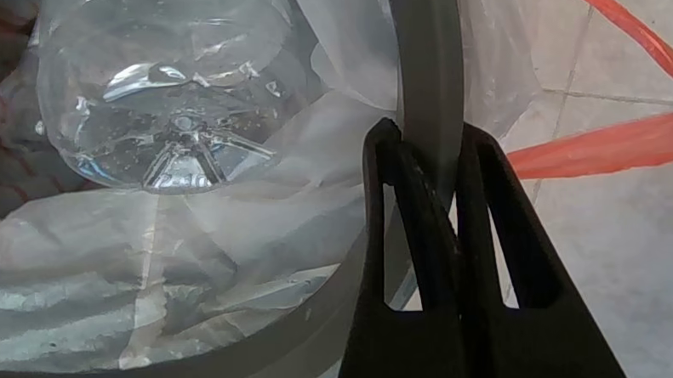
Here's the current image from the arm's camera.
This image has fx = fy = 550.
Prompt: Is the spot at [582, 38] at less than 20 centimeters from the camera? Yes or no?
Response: No.

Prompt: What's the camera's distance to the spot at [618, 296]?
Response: I'd estimate 0.520 meters.

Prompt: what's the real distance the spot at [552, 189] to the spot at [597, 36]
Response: ~0.139 meters

